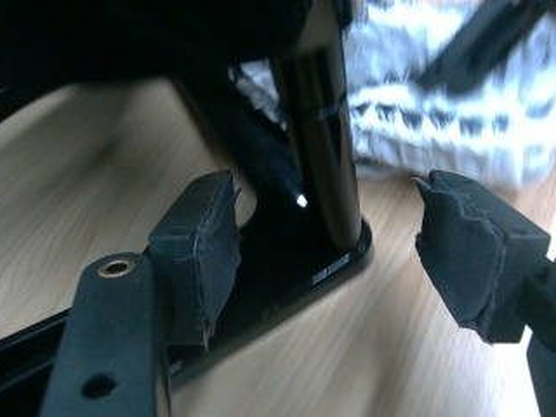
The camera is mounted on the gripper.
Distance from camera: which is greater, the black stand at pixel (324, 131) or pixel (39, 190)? Pixel (39, 190) sits farther back.
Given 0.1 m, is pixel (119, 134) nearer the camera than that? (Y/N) N
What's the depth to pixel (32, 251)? The camera is 18.4 cm from pixel (32, 251).
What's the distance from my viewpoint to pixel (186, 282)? Close to 7.2 cm.
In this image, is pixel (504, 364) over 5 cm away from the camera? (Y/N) Y
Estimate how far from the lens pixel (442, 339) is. Estimated at 12.0 cm.
